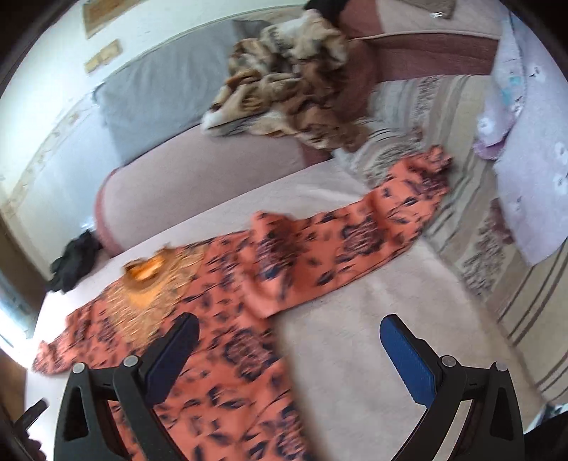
Out of the spot at (249, 184) and the spot at (420, 257), which is closer in?
A: the spot at (249, 184)
B: the spot at (420, 257)
=> B: the spot at (420, 257)
i need the depth for the spot at (223, 262)
A: 499 mm
B: 701 mm
C: 986 mm
D: 355 mm
=> D: 355 mm
Is the spot at (353, 252) at a shallower depth than the spot at (271, 384)?
A: No
B: Yes
=> A: No
Using depth, how far is the spot at (249, 184) from the spot at (271, 384)?
A: 246 mm
B: 123 mm
C: 495 mm
=> C: 495 mm
depth of the spot at (383, 234)
A: 306 mm
B: 66 mm
C: 142 mm
D: 659 mm
=> A: 306 mm
What is the distance between the camera and the spot at (367, 245)?
A: 298 mm
B: 537 mm
=> A: 298 mm
